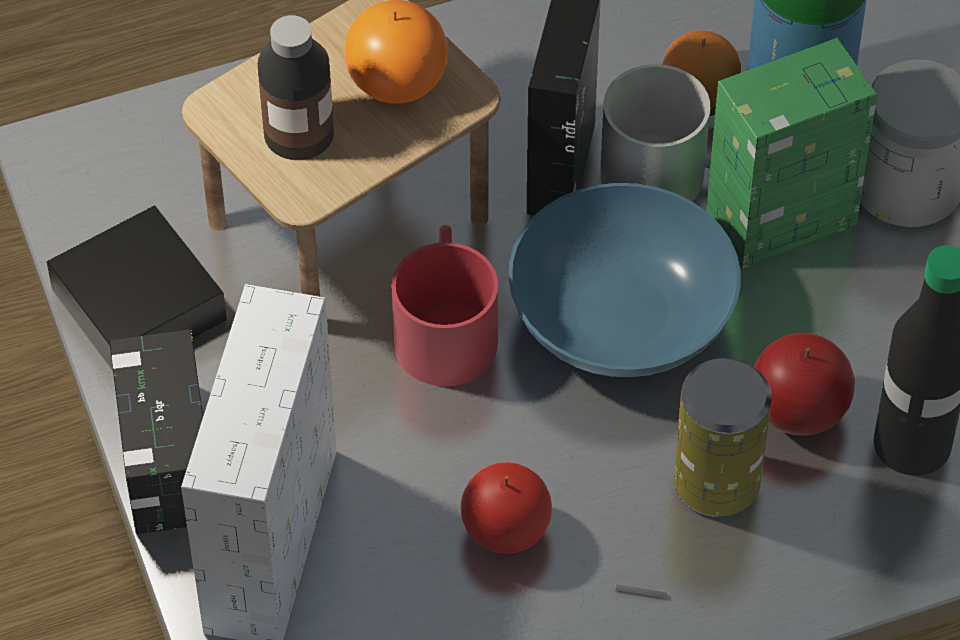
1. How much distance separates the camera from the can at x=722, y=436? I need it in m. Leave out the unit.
2.3
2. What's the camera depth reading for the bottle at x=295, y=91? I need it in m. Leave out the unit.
2.3
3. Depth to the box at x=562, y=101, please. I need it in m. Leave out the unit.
2.4
